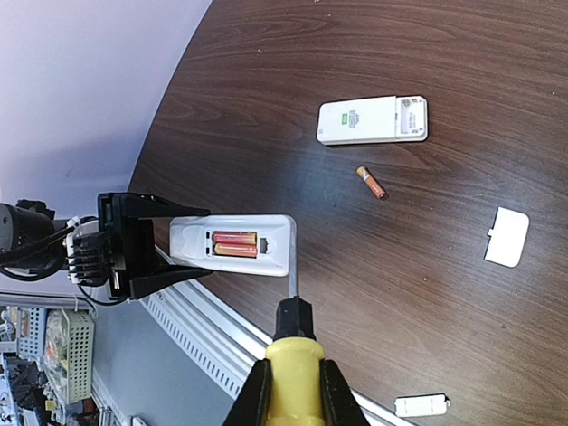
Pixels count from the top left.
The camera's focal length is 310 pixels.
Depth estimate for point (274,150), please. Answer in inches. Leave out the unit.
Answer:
17.3
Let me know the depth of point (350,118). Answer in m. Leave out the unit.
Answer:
0.358
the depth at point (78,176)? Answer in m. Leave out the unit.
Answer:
0.605
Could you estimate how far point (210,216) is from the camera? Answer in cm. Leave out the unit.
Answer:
26.9
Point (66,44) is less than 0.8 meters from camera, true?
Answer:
Yes
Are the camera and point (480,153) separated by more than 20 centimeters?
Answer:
Yes
